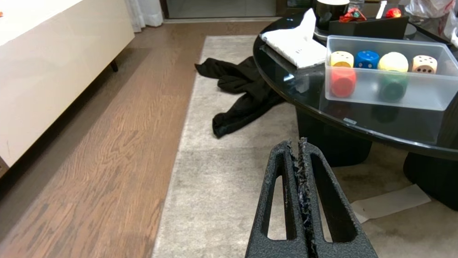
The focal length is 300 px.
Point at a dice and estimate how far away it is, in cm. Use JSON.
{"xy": [366, 58], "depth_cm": 65.1}
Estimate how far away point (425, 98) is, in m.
0.58
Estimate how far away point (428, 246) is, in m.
0.83
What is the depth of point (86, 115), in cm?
131.0
